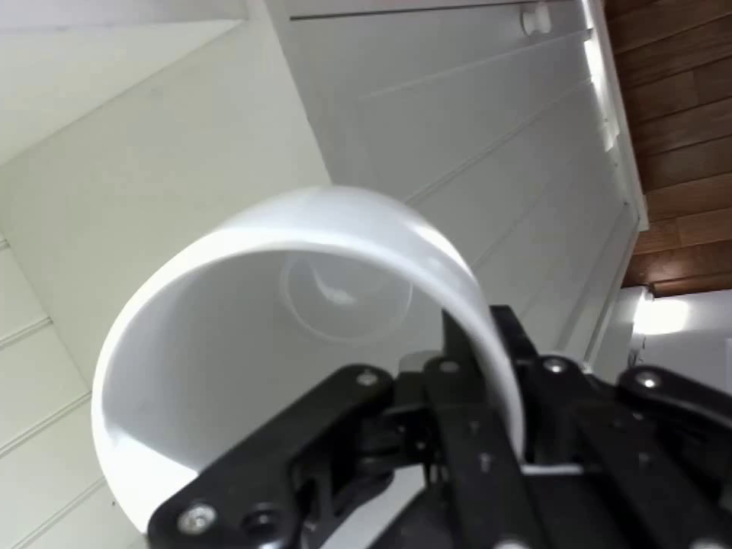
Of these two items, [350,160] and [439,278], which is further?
[350,160]

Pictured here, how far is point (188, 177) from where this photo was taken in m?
0.283

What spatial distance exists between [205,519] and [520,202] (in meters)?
0.446

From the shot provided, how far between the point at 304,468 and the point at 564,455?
0.049m

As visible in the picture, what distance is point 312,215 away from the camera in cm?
13.7

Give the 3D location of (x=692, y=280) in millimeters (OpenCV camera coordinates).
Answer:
(593, 10, 1007)

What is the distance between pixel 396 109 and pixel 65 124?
0.184 metres

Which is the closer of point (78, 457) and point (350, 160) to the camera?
point (350, 160)

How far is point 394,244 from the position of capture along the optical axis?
12.9cm

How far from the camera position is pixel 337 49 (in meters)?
0.282

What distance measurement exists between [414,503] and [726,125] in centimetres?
102.0

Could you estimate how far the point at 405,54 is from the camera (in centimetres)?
34.7

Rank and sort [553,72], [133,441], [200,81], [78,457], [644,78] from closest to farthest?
[133,441]
[200,81]
[78,457]
[553,72]
[644,78]

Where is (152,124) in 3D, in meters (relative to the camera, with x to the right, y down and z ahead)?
(-0.106, -0.075, 0.280)

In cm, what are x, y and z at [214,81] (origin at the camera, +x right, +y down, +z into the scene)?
(-6.7, -8.6, 24.9)

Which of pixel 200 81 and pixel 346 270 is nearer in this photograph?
pixel 346 270

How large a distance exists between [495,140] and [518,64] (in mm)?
123

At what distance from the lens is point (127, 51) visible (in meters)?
0.216

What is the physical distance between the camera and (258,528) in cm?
8.6

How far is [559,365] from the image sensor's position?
12.7 cm

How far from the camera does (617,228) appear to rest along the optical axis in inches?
31.93

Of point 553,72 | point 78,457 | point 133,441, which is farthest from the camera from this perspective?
point 553,72

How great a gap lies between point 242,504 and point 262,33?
0.195 m
